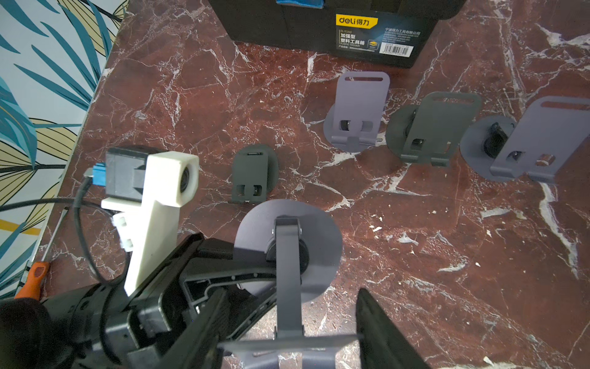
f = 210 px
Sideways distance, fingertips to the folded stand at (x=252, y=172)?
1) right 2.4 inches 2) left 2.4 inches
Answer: 2
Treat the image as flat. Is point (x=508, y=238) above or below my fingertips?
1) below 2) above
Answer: 2
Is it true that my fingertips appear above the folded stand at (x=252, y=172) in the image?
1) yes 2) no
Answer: 2
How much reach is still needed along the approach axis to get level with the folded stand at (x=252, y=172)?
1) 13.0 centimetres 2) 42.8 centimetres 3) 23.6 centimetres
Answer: 3
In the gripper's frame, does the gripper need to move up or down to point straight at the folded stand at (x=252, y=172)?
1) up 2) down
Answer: 2
